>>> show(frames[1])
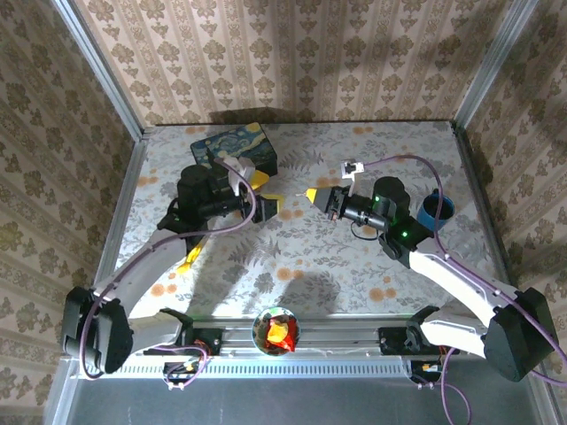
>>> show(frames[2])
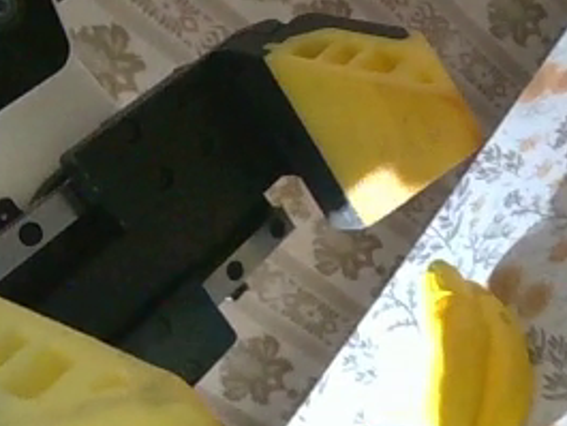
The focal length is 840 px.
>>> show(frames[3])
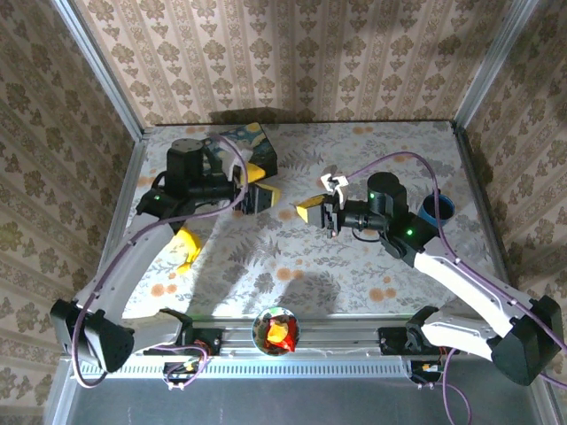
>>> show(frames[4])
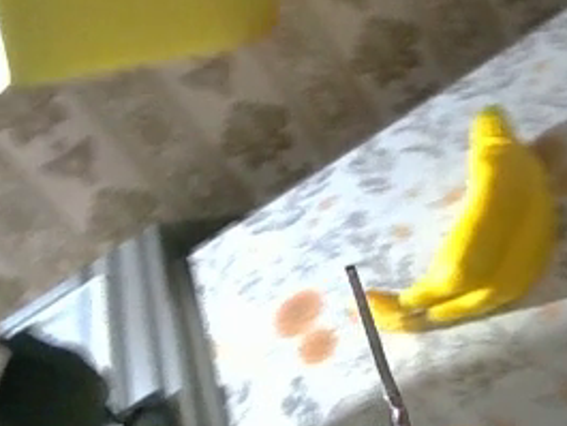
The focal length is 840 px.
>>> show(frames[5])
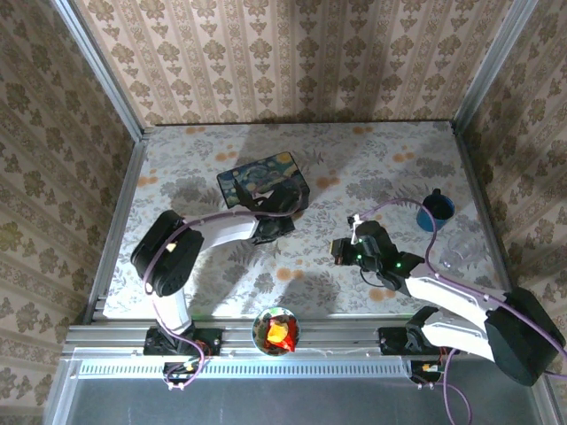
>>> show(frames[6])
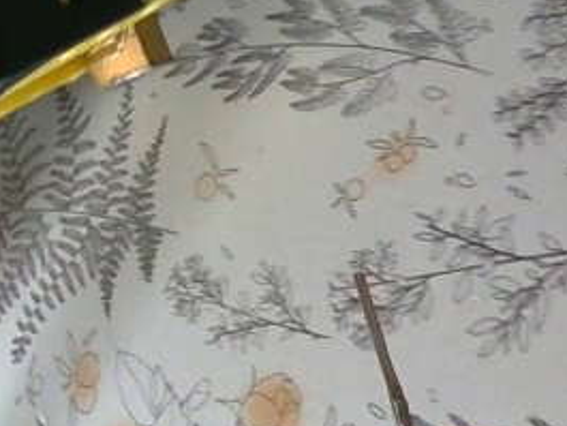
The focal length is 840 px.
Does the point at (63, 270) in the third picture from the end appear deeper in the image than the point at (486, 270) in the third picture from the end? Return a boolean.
true
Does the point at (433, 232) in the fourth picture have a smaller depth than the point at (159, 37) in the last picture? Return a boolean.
false
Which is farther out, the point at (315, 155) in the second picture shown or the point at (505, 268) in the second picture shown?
point at (505, 268) in the second picture shown
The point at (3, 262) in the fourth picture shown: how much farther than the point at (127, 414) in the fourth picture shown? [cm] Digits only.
18.0
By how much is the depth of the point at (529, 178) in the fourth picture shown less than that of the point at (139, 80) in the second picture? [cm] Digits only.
21.7
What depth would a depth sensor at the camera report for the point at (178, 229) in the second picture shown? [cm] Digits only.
23.0
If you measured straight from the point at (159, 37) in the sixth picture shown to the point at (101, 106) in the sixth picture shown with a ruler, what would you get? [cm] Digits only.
6.8
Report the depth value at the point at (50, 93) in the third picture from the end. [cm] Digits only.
71.4
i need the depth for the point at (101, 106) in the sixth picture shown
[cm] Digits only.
28.1
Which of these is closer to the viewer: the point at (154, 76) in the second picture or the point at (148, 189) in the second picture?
point at (148, 189) in the second picture
